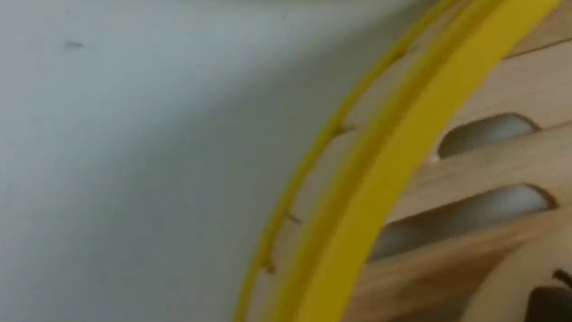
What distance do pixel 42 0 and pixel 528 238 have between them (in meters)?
0.105

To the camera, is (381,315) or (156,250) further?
(156,250)

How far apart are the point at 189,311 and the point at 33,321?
1.20 inches

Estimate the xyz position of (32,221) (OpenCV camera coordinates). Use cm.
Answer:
(-5.0, 1.2, 16.4)

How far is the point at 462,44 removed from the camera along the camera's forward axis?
109mm

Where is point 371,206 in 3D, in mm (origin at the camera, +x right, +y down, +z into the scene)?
(11, 6, 105)

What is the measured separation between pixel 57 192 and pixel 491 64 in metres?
0.094

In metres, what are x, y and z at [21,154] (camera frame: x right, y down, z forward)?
(-0.053, -0.001, 0.164)

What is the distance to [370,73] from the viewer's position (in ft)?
0.560

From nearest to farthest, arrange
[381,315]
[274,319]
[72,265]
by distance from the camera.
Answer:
[274,319], [381,315], [72,265]

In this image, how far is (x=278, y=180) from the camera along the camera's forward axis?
170 mm

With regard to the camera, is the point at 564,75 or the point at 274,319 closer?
the point at 274,319

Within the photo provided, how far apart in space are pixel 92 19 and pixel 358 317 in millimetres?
80

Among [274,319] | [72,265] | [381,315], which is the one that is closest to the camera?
[274,319]

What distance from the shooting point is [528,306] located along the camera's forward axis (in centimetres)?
11.0

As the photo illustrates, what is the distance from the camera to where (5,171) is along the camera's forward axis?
16.4 cm

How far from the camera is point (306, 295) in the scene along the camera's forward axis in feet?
0.338

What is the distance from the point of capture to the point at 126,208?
166mm

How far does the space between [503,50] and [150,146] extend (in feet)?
0.267

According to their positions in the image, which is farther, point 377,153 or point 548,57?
point 548,57

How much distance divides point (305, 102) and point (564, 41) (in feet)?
0.173

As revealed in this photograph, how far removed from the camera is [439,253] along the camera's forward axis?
0.144m

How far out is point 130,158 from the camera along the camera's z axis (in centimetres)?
16.7
